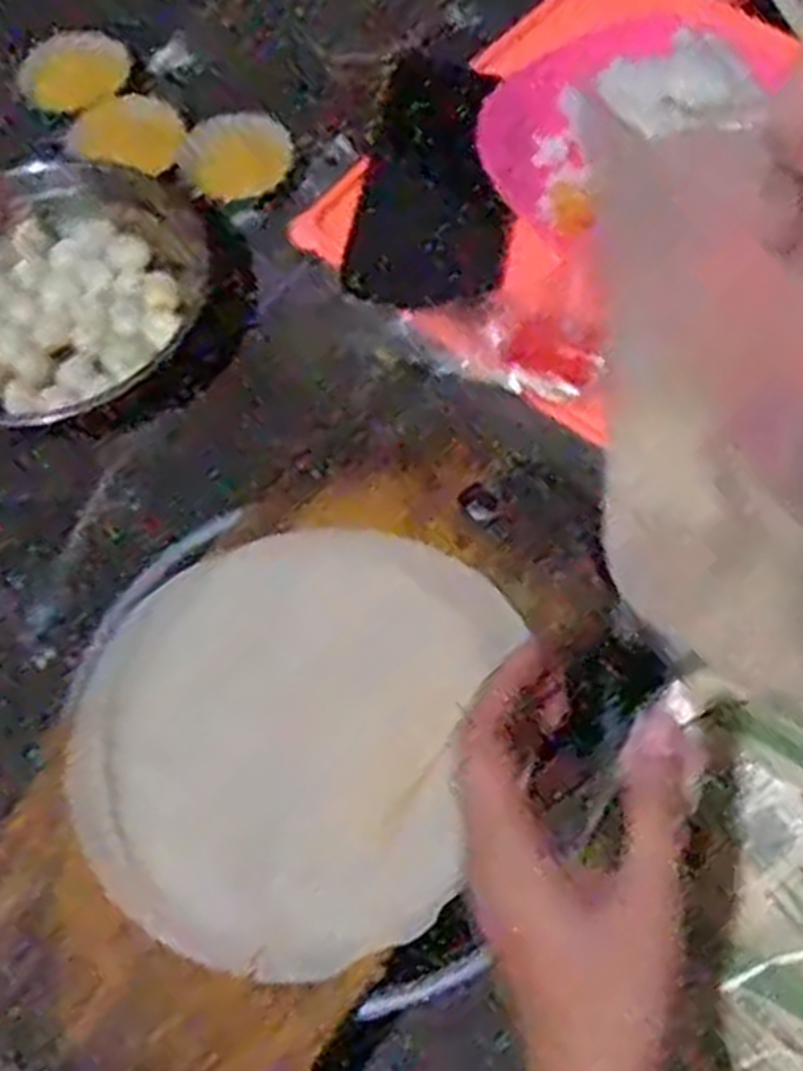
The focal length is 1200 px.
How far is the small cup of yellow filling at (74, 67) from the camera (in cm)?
80.3
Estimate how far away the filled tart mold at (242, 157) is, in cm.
77.5
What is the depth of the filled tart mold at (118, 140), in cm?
78.0
